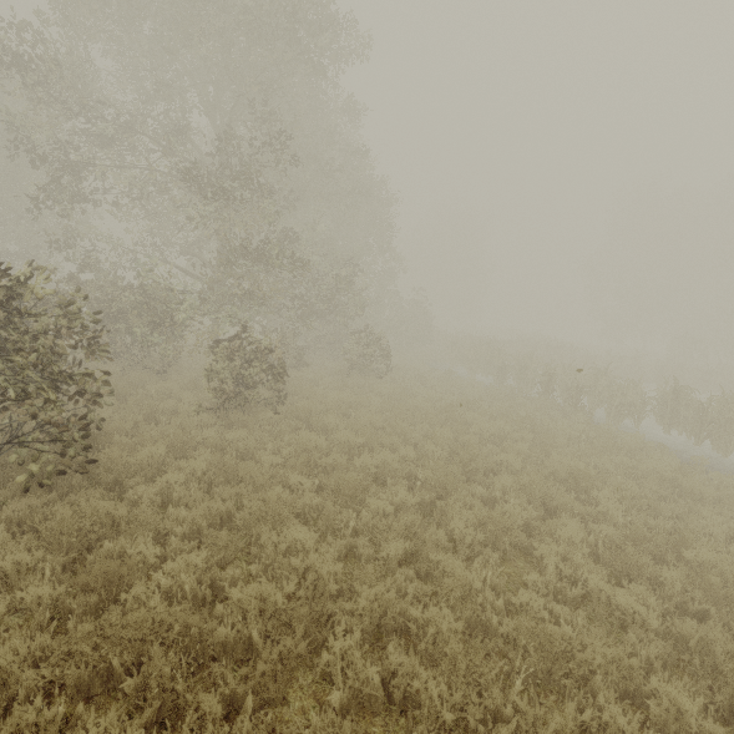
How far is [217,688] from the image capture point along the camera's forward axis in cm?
371

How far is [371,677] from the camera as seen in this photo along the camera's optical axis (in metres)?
3.58

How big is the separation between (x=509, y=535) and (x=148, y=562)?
16.1 feet

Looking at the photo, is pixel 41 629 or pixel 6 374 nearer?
pixel 41 629

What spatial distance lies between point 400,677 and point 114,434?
6804 millimetres

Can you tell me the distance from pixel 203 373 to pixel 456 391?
973cm

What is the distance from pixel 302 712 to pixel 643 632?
386 cm

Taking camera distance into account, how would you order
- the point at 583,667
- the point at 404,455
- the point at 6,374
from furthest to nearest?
the point at 404,455
the point at 6,374
the point at 583,667

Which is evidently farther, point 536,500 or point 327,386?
point 327,386

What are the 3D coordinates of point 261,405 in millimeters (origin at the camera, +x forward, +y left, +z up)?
(11660, 3110, -1128)

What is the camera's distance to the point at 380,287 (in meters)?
26.6

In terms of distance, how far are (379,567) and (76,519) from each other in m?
3.95

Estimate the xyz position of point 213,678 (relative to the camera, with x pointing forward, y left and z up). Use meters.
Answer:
(3.80, 1.45, -2.94)

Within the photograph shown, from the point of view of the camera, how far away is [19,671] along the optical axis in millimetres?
3336

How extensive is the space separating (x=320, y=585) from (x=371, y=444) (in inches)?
178

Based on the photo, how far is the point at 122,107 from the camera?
16.1 m

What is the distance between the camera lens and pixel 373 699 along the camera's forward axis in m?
3.63

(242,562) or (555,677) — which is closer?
(555,677)

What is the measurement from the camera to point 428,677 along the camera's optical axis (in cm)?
362

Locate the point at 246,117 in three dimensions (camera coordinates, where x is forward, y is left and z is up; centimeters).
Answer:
(1782, 550, 1134)

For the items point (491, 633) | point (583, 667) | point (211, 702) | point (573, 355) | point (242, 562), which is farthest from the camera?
point (573, 355)

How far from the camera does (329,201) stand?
19.5 m
